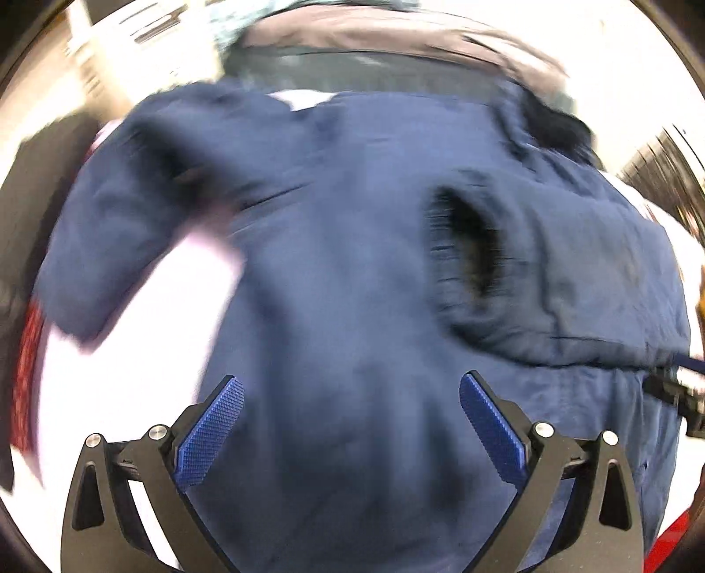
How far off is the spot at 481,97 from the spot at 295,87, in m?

0.705 meters.

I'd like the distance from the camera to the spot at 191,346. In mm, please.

198 millimeters.

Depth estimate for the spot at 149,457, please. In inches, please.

2.0 inches.

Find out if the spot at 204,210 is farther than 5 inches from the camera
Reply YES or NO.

YES.

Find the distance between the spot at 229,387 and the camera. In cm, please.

9.9 centimeters.

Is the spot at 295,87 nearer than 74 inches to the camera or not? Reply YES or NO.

YES.

